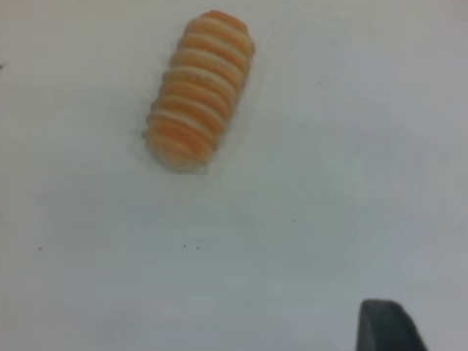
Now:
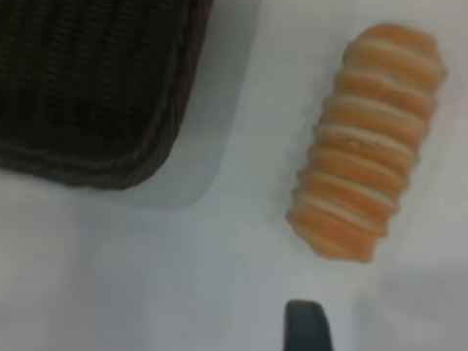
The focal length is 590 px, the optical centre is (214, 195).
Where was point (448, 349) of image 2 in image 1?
[264, 235]
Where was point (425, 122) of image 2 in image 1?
[243, 73]
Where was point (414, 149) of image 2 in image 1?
[235, 90]
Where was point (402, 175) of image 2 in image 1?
[228, 105]
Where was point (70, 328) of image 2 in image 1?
out of view
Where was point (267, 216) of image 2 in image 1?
[124, 145]
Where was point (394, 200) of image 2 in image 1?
[223, 121]
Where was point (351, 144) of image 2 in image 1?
[192, 78]
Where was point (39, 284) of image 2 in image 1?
out of view
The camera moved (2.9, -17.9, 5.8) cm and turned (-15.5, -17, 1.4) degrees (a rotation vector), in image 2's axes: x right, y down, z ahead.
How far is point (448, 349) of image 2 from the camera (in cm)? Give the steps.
In image 1: (264, 235)
Lens distortion: small
With the camera's turn undone = (264, 235) rotated by (15.5, 17, -1.4) degrees = (454, 66)
Shift in y = 66 − 349 = -283 px
Pixels from centre = 66 − 195 = -129 px
Depth = (focal length × move down − pixels from centre × move ahead) / shift = (590 × (-17.9) − (-129) × 5.8) / (-283) = (-10561 − (-748.2)) / (-283) = -9812.8 / (-283) = 34.7 cm
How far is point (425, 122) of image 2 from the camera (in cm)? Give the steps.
In image 1: (243, 73)
Lens distortion: small
With the camera's turn undone = (243, 73) rotated by (15.5, 17, -1.4) degrees = (435, -127)
Shift in y = -127 − 122 = -249 px
Pixels from centre = -127 − 195 = -322 px
Depth = (focal length × move down − pixels from centre × move ahead) / shift = (590 × (-17.9) − (-322) × 5.8) / (-249) = (-10561 − (-1867.6)) / (-249) = -8693.4 / (-249) = 34.9 cm
